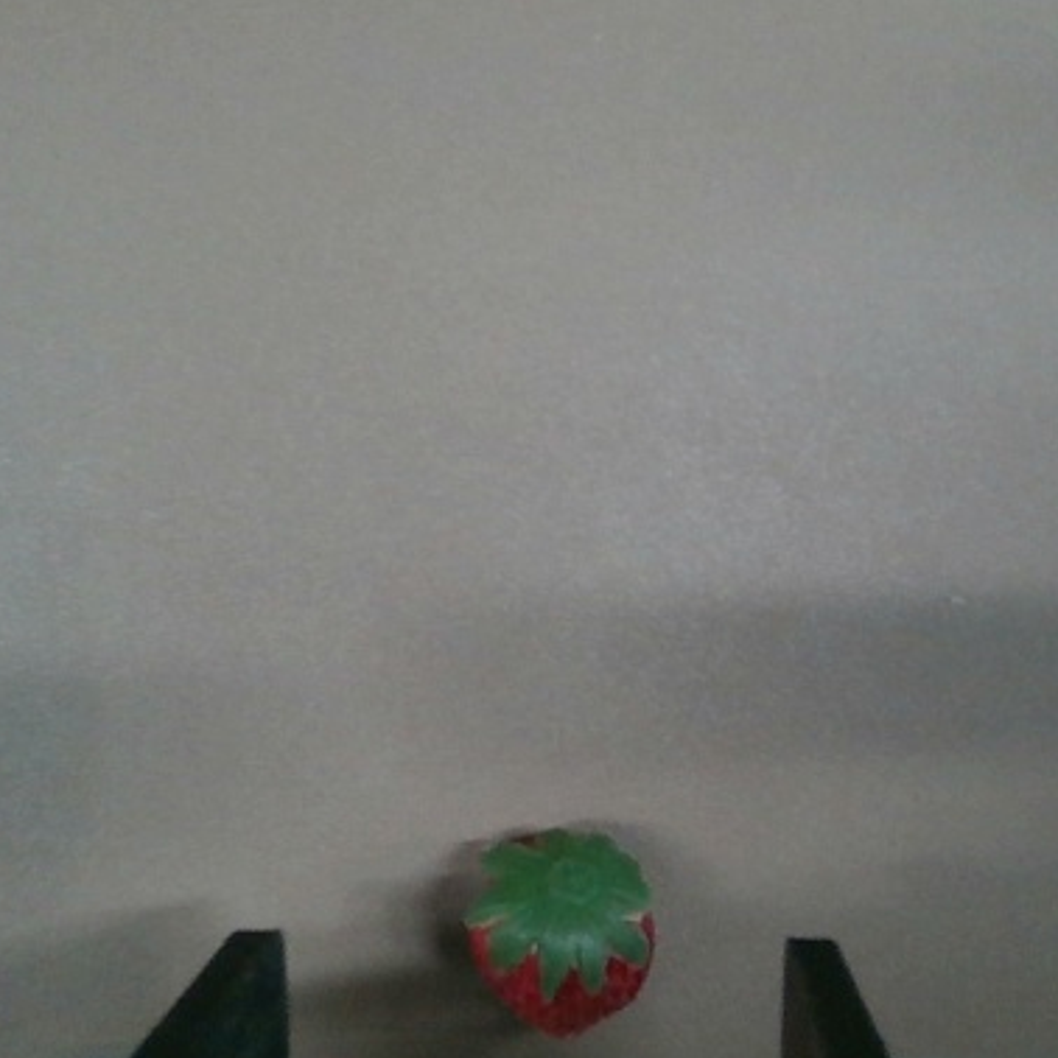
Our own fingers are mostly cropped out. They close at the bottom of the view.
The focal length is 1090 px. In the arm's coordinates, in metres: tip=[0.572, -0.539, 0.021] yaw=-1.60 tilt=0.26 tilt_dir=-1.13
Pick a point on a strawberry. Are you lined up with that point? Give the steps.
Strawberry: at (558, 925)
Where the gripper would land: (525, 1001)
Gap right in the image ≈ 0.006 m
Gap up in the image ≈ 0.012 m
Image right, in the arm's axes = (cos(yaw), sin(yaw)) = (cos(-1.60), sin(-1.60)) = (-0.029, -1.000)
Image up, in the arm's axes = (-sin(yaw), cos(yaw)) = (1.000, -0.029)
Move = gap right × image right + gap up × image up = 0.006 × (-0.029, -1.000) + 0.012 × (1.000, -0.029) = (0.012, -0.006) m
Target = tip + move = (0.572, -0.539) + (0.012, -0.006) = (0.584, -0.545) m
Length of the move = √(0.012² + (-0.006)²) = 0.013 m
Lined up (within 0.02 m)? 0.013 < 0.02, so yes
